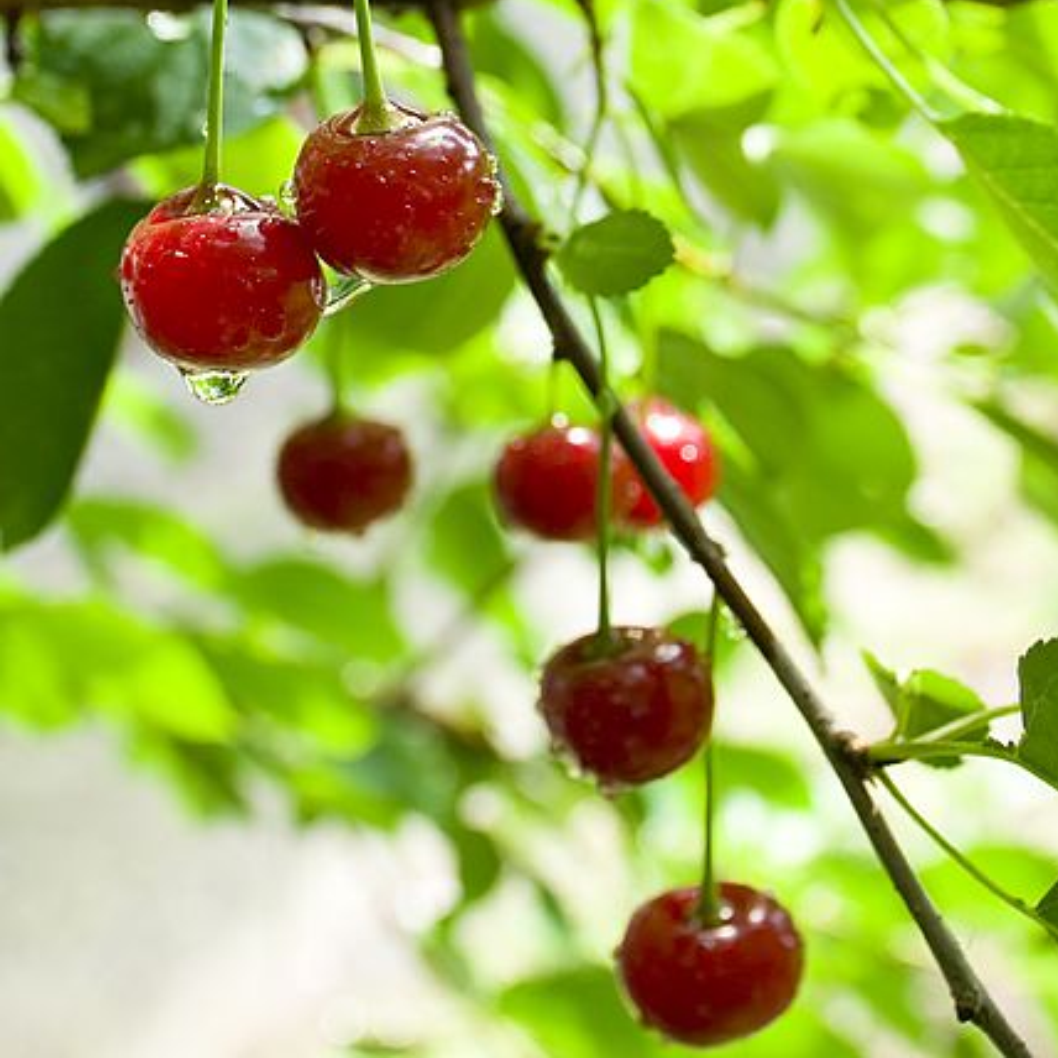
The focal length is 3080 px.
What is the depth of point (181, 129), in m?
0.44
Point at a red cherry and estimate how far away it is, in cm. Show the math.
Pixel: (394, 194)
Endpoints: (295, 196), (498, 191)
Size in the image = sqrt((498 - 295)^2 + (196 - 191)^2) = 203 px
Real size ≈ 2.1 cm
Depth = focal length * real size / size in the image = 3080 * 2.1 / 203 = 31.9 cm
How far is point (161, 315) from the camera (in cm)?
32.7
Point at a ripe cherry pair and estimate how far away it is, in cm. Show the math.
Pixel: (273, 255)
Endpoints: (134, 320), (490, 156)
Size in the image = sqrt((490 - 134)^2 + (320 - 156)^2) = 392 px
Real size ≈ 4.1 cm
Depth = focal length * real size / size in the image = 3080 * 4.1 / 392 = 32.2 cm
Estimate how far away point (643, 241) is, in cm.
37.8
